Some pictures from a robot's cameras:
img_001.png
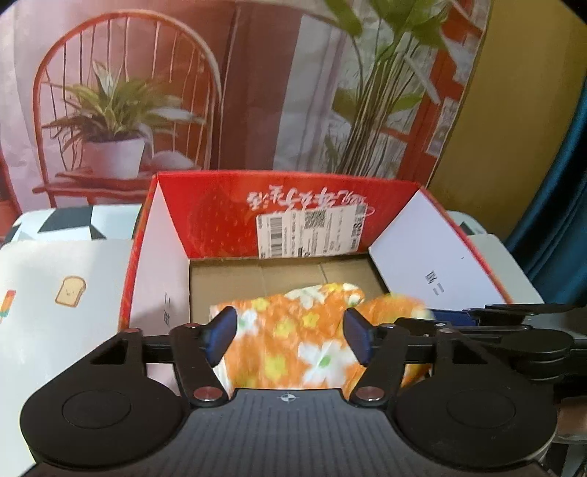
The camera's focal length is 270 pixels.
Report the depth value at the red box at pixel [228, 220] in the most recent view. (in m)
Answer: 0.260 m
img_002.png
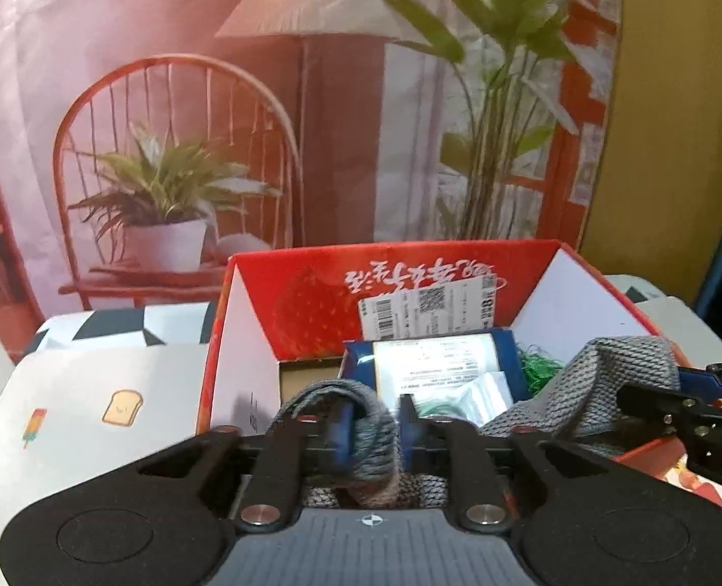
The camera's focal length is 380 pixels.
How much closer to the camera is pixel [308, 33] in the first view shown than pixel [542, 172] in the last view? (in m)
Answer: 0.181 m
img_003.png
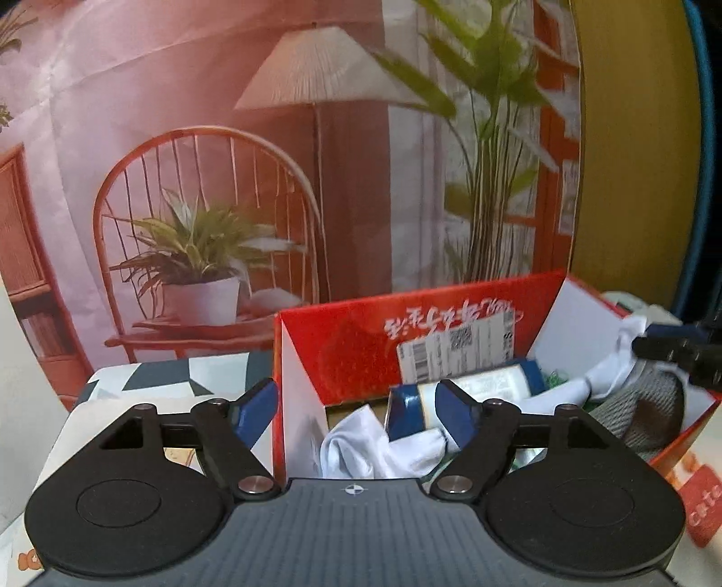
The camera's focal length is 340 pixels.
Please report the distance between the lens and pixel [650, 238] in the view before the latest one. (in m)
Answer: 0.547 m
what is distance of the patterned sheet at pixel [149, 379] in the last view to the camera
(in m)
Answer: 0.377 m
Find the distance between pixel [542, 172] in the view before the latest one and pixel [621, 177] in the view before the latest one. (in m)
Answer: 0.159 m
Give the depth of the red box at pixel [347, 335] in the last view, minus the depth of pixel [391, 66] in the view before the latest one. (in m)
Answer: -0.134 m
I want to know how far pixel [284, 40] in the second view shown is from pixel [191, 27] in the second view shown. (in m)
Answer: 0.120 m
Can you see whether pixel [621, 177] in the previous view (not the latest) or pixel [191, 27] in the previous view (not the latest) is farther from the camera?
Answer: pixel [621, 177] in the previous view (not the latest)
